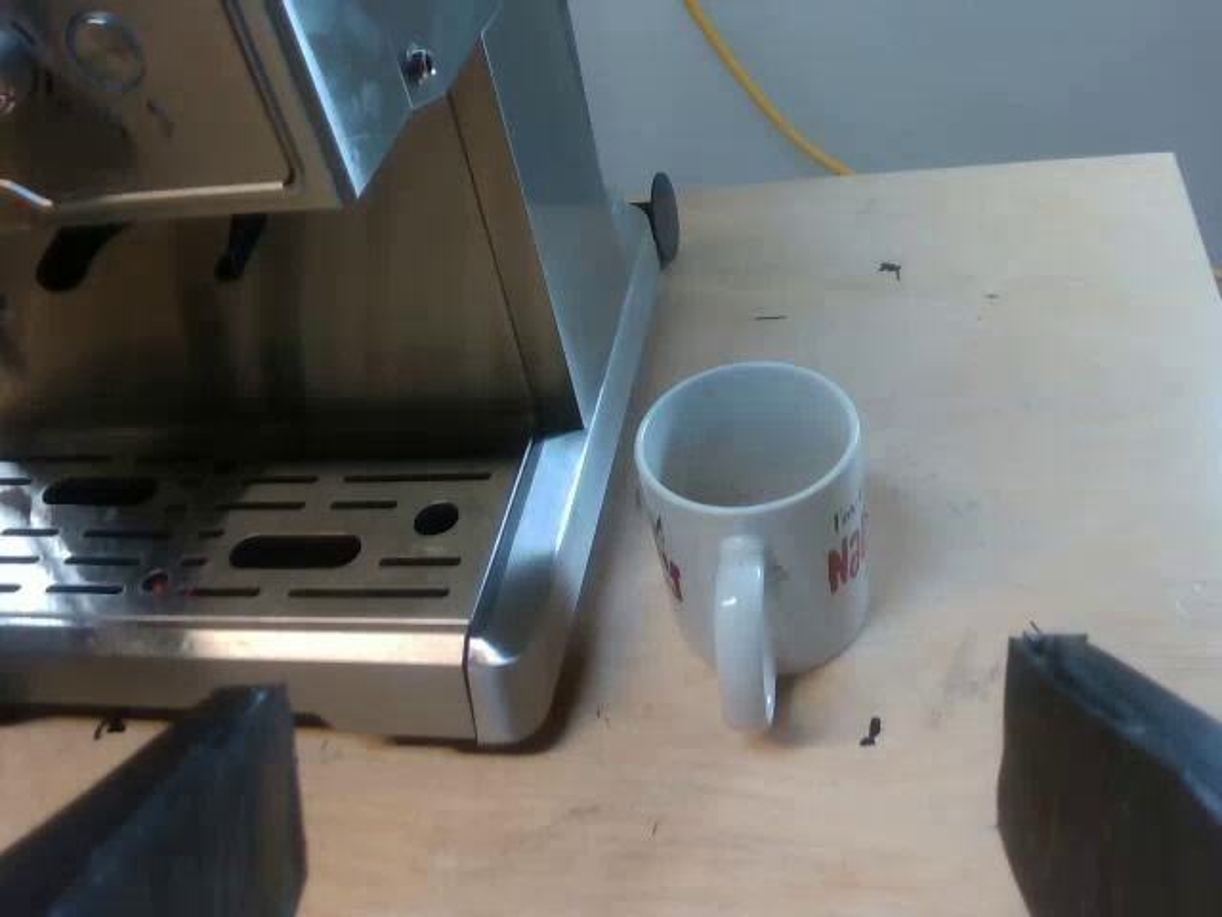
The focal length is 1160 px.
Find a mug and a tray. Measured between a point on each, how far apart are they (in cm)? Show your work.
Mug: at (751, 516), depth ≈ 39.5 cm
Tray: at (287, 516), depth ≈ 49.0 cm
Offset in the image plane ≈ 18.4 cm
Depth offset = 49.0 − 39.5 = 9.5 cm
Total distance = √(offset in the image plane² + depth offset²) = √(18.4² + 9.5²) = 20.7 cm
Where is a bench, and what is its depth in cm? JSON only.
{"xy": [993, 344], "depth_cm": 58.3}
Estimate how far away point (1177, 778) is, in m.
0.08
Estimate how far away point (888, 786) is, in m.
0.42
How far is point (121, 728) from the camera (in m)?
0.49
